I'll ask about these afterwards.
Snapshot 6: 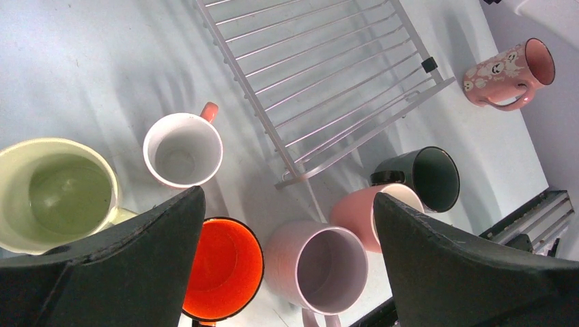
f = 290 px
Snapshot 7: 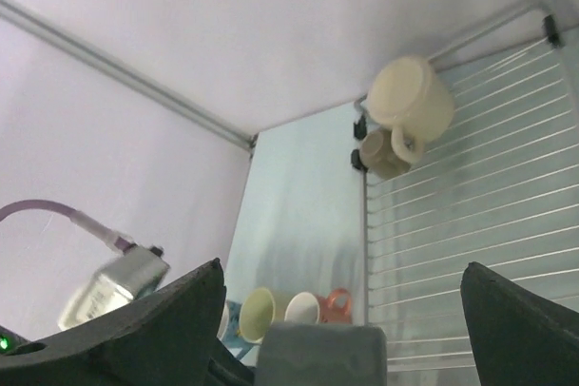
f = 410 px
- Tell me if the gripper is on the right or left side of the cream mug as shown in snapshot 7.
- left
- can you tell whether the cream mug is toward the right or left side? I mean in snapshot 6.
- left
